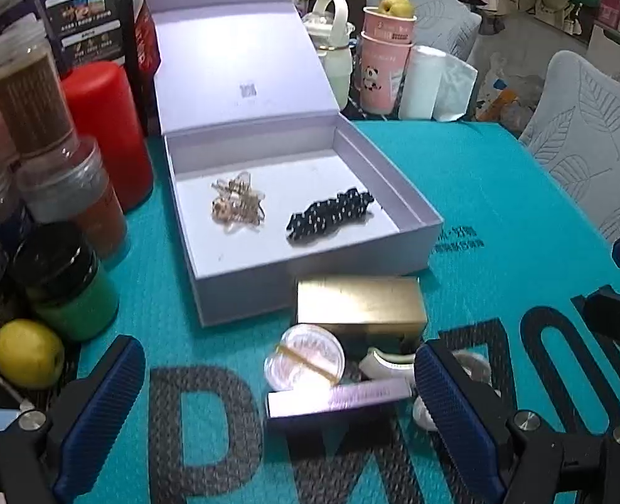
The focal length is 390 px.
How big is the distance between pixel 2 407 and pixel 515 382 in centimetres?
42.8

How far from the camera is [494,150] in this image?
55.4 cm

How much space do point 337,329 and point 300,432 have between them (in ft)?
0.259

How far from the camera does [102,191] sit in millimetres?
293

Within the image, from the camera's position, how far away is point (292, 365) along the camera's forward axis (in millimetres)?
251

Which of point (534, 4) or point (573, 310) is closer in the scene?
point (573, 310)

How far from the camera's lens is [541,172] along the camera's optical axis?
52.6 centimetres

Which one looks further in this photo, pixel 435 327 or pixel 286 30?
pixel 286 30

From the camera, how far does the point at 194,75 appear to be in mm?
425

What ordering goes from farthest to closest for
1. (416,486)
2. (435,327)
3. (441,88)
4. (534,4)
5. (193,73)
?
(534,4) → (441,88) → (193,73) → (435,327) → (416,486)

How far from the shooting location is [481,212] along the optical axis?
443 millimetres

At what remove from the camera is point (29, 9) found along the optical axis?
0.776ft

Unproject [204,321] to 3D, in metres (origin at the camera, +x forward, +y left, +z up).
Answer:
(0.297, 0.084, -0.056)

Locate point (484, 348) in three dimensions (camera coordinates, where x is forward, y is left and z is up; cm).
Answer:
(30.9, -15.6, -8.5)

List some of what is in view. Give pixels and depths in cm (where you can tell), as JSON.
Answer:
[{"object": "yellow elastic", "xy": [305, 359], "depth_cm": 25.4}, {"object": "flat lilac rectangular bar", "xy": [337, 397], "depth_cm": 22.0}, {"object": "black beaded hair clip", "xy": [331, 211], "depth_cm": 38.3}, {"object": "open pale lilac gift box", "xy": [422, 222]}, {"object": "gold wire hair clip", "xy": [236, 203]}]

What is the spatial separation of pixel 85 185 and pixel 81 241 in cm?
5.5

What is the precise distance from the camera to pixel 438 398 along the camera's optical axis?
3.89 inches

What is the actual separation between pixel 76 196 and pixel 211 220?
0.147 meters
